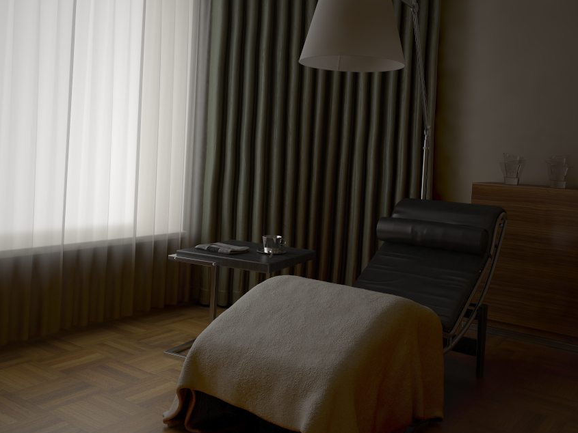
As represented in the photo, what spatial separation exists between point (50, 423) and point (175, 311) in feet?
5.18

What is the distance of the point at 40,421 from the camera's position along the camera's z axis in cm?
226

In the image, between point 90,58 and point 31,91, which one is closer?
point 31,91

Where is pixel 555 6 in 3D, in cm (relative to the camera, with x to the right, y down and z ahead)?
(169, -133, 372)

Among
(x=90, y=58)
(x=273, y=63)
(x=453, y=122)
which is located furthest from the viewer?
(x=453, y=122)

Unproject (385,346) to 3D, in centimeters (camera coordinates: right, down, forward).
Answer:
(32, 43, 206)

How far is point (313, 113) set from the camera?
3.94m

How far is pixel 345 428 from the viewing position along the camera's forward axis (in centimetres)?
186

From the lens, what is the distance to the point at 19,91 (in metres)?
2.85

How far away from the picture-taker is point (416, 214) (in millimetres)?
3258

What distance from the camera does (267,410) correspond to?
1.95m

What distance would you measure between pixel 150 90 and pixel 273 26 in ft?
3.05

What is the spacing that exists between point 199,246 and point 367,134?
5.18ft

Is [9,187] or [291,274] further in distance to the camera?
[291,274]

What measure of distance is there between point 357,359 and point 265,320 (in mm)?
391

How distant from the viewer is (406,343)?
7.13ft

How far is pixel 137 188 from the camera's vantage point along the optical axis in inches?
136

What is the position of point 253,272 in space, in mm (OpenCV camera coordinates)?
(-227, 358, 3899)

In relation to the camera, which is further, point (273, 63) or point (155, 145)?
point (273, 63)

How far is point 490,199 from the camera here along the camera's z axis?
3.61m

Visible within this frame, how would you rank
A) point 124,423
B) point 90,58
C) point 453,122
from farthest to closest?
1. point 453,122
2. point 90,58
3. point 124,423

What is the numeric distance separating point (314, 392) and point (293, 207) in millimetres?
2225

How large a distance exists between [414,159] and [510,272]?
3.13ft
